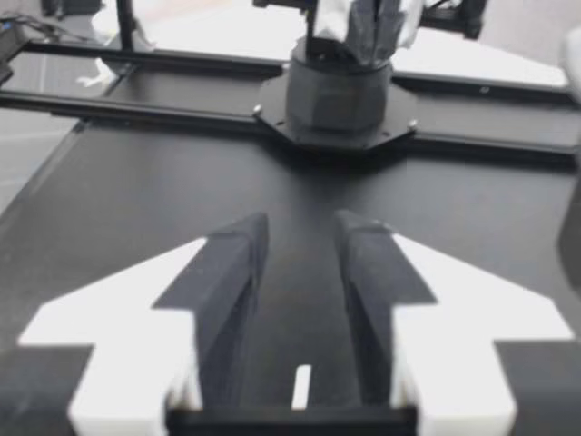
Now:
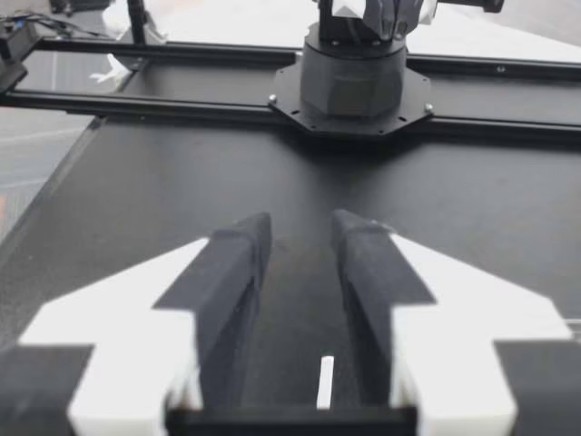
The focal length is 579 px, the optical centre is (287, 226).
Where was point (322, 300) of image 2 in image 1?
[301, 309]
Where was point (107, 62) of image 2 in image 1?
[95, 66]
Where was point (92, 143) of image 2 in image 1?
[75, 146]
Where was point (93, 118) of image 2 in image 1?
[77, 121]
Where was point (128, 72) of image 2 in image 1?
[115, 77]
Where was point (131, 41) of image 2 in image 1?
[118, 47]
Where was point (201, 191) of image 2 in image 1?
[183, 197]
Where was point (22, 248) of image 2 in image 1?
[0, 248]
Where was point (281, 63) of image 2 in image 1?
[267, 74]
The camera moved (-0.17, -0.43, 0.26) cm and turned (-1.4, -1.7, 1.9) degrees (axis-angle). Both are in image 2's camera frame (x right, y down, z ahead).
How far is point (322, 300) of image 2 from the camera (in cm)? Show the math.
In image 1: (301, 309)
Lens distortion: small
Corrected for the turn = (301, 309) rotated by (1.4, 1.7, -1.9) degrees = (321, 294)
Shift in y = 294 - 300 = -6 px, too small to triangulate
Depth ~ 49.1 cm
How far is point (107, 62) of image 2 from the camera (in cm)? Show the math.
In image 1: (95, 66)
Lens distortion: small
Corrected for the turn = (95, 66) rotated by (1.4, 1.7, -1.9) degrees = (107, 58)
Shift in y = 58 - 62 = -4 px, too small to triangulate
Depth ~ 88.5 cm
